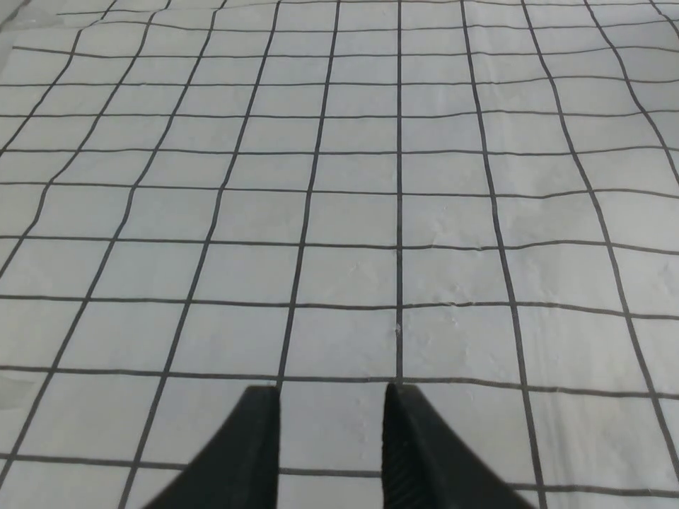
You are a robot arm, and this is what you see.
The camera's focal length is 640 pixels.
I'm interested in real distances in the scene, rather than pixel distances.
| est. distance the point at (165, 297) to the point at (117, 61) | 248 mm. |
| the point at (165, 297) or the point at (262, 33) in front | The point at (165, 297). |
| the point at (118, 132) distance from lens | 392 mm. |
| est. distance the point at (118, 132) to the point at (262, 33) | 155 mm. |
| dist the point at (572, 322) to the point at (329, 293) | 104 mm. |
| more distant: the point at (117, 61) or the point at (572, 322) | The point at (117, 61). |
